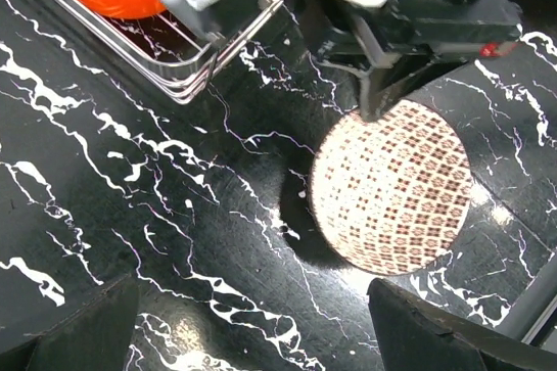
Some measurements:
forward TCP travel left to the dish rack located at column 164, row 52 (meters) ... 0.23
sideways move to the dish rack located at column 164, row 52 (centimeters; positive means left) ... 8
